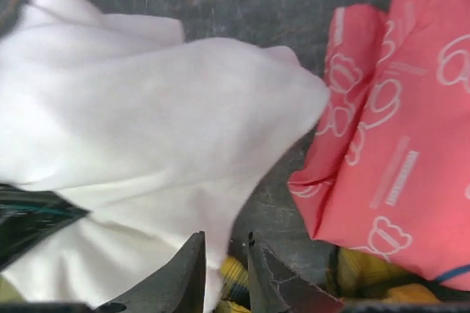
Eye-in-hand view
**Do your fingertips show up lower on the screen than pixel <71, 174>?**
Yes.

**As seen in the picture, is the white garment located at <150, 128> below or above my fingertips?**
Above.

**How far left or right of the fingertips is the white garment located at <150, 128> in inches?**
Left 1.3 inches.

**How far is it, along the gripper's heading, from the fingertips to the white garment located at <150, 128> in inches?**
1.6 inches.

